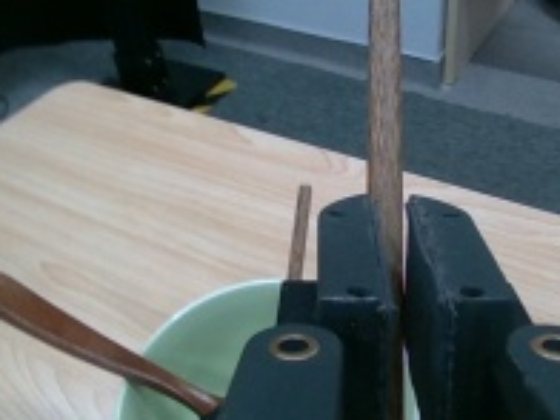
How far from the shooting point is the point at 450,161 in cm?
137.1

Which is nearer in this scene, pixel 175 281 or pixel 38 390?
pixel 38 390

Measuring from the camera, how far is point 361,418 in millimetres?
79

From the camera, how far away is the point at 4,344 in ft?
1.22

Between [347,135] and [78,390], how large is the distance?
3.944 ft

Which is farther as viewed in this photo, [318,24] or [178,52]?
[178,52]

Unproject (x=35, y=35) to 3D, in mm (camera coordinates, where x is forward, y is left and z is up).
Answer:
(1670, 630, 454)

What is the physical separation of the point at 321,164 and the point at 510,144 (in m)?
1.06

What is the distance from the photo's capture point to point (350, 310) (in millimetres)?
76

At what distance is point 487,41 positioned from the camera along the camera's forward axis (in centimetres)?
172.4

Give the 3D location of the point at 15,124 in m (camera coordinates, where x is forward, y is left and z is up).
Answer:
(0.546, 0.222, 0.073)

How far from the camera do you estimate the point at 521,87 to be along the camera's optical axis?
5.068 ft

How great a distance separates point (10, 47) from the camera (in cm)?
162.6

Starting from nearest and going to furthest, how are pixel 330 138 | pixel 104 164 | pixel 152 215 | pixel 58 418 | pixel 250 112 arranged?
pixel 58 418 < pixel 152 215 < pixel 104 164 < pixel 330 138 < pixel 250 112

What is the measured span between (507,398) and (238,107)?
1.58 meters

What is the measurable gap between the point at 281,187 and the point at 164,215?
0.276 ft

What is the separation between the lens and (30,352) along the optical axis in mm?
366
